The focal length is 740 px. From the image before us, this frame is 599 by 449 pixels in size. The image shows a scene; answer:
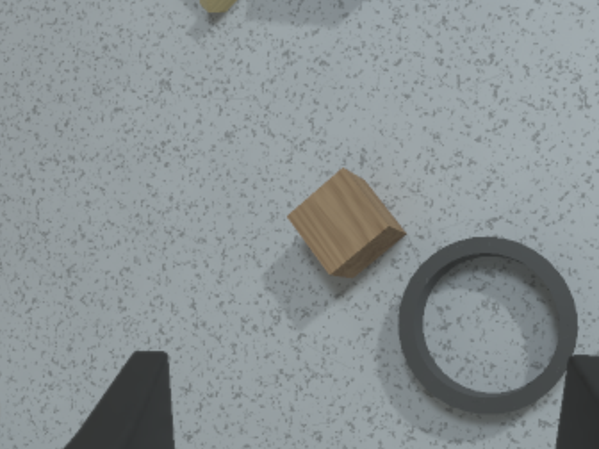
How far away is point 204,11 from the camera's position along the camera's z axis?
0.496 m

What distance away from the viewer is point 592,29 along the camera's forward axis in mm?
404

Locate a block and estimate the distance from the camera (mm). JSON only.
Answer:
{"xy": [346, 225], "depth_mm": 399}

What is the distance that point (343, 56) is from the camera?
0.457 m

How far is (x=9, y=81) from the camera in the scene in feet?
1.804

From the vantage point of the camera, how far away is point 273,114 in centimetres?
47.0

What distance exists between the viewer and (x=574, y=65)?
40.5 centimetres
